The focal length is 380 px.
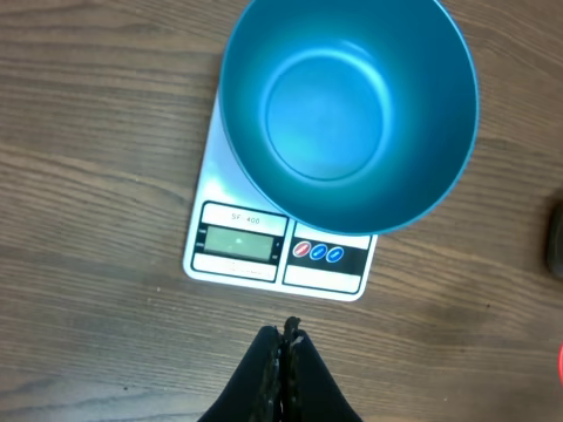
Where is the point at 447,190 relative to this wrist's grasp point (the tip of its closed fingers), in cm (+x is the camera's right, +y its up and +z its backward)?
(10.5, 4.7, -14.5)

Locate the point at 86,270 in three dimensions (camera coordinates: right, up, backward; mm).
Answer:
(-149, -45, -292)

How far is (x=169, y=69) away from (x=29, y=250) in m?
0.173

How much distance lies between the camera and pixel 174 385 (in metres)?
0.306

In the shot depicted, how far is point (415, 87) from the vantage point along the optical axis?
285 millimetres

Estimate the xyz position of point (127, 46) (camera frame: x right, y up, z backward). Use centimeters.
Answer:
(-12.0, 12.9, -29.8)

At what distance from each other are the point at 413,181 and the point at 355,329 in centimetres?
14.9

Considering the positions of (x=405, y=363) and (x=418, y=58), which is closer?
(x=418, y=58)

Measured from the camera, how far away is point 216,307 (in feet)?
1.028

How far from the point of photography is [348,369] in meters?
0.339

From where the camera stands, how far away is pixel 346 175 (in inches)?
11.68

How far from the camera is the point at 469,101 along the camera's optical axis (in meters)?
0.249

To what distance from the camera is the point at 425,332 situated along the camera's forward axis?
1.168ft

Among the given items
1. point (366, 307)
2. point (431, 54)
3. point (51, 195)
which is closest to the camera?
point (431, 54)

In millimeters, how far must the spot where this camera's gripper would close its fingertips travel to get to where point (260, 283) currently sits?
213

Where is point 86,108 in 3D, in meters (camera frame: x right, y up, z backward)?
(-0.149, 0.078, -0.291)

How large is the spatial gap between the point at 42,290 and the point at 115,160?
111 mm

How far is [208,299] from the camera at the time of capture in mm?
312

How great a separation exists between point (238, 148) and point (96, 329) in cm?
18.6

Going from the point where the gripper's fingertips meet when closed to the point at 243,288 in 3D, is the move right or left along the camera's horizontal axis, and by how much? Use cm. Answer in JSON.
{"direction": "left", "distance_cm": 3.2}

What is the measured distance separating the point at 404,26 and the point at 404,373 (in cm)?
29.5

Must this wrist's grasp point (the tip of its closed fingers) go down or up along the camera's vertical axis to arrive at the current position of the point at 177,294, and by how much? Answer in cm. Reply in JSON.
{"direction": "down", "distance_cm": 3.3}

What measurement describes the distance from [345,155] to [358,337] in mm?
164

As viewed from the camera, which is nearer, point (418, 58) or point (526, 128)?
point (418, 58)

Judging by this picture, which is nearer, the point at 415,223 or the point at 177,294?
the point at 177,294

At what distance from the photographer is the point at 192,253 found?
0.293 m

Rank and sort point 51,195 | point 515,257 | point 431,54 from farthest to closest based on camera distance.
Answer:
1. point 515,257
2. point 51,195
3. point 431,54
